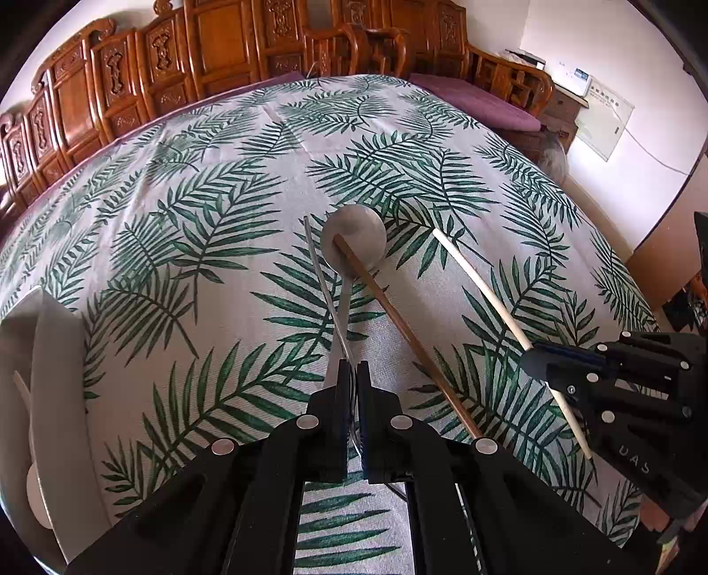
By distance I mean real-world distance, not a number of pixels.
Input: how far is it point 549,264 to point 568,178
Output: 162.8 centimeters.
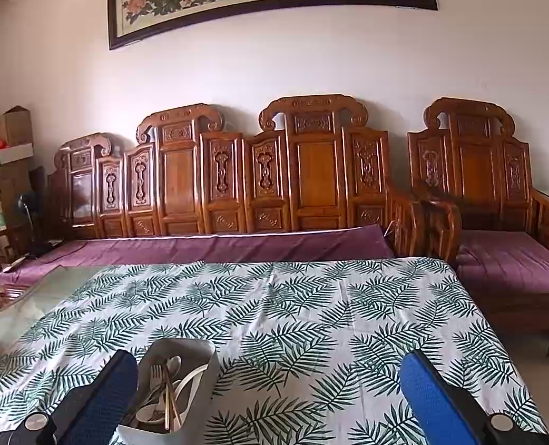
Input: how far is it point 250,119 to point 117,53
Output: 96.8 centimeters.
